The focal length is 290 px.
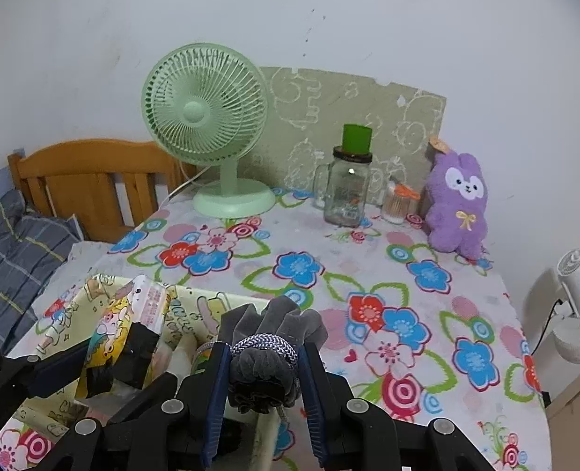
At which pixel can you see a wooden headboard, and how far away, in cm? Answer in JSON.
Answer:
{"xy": [92, 178], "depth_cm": 74.9}

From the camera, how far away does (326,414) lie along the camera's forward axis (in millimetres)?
69

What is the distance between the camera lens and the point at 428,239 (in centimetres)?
52.2

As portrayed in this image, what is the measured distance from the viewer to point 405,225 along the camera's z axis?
22.65 inches

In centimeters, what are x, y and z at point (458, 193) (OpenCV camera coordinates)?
(32.4, -9.2, 48.4)

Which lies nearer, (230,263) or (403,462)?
(403,462)

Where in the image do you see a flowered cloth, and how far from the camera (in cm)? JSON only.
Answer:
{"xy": [359, 295], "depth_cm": 38.1}

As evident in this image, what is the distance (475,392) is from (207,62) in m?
0.563

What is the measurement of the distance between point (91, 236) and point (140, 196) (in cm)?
33.1

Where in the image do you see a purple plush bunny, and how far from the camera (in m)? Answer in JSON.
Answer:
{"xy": [458, 202], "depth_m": 0.481}

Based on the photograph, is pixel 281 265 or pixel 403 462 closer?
pixel 403 462

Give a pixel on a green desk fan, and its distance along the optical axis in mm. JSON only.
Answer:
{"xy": [209, 117], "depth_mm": 403}

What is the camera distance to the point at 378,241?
0.507m

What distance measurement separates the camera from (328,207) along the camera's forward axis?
0.533 m

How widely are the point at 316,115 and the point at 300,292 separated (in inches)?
15.74

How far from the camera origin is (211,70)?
14.47 inches

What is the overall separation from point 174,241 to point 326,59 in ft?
1.555

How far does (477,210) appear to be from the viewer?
0.476 meters

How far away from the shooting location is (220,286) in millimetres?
377

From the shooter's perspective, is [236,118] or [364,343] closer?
[364,343]

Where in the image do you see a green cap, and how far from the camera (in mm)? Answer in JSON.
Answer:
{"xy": [357, 140], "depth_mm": 471}

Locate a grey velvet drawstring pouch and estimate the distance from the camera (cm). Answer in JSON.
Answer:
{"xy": [266, 333], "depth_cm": 12.4}

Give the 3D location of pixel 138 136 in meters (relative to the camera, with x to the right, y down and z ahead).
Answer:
(-0.405, -0.290, 0.683)
